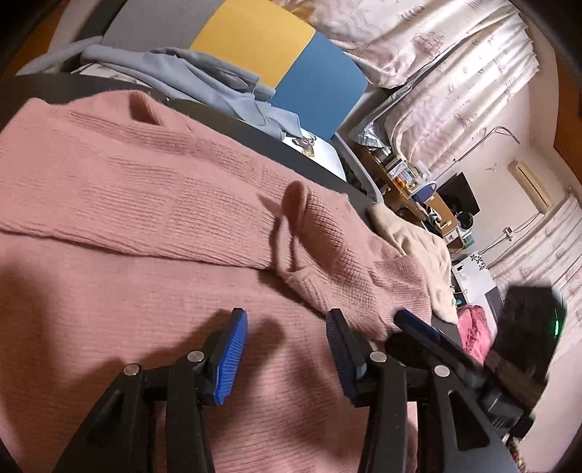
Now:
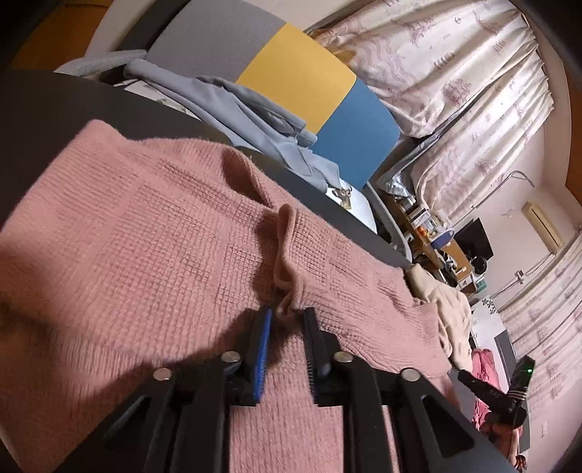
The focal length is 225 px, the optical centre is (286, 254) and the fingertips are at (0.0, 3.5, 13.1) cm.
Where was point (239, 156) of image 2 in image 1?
[140, 96]
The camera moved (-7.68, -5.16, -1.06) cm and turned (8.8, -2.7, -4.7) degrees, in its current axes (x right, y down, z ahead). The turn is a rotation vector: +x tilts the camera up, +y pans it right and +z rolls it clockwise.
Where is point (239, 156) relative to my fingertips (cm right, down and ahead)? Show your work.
Same point in image 1: (140, 96)
Lens distortion: too large to triangulate
Depth ≈ 18.7 cm
Right of the camera ≈ -4.2 cm
Down from the camera ≈ -8.8 cm
From the fingertips = (right, down, depth) − fingertips = (-4.2, -8.8, 18.7) − (0.0, 3.5, 13.1) = (-4.2, -12.3, 5.6) cm
Between the fingers? no
